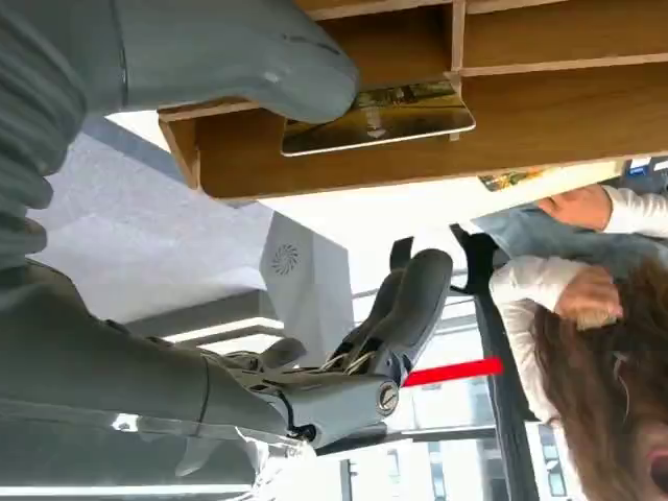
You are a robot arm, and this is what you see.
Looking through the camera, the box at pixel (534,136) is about 0.164 m away.
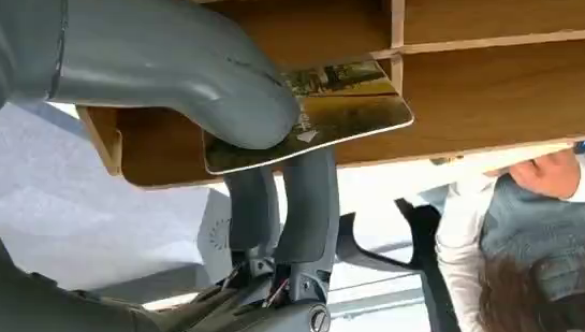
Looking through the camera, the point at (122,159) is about 0.155 m away.
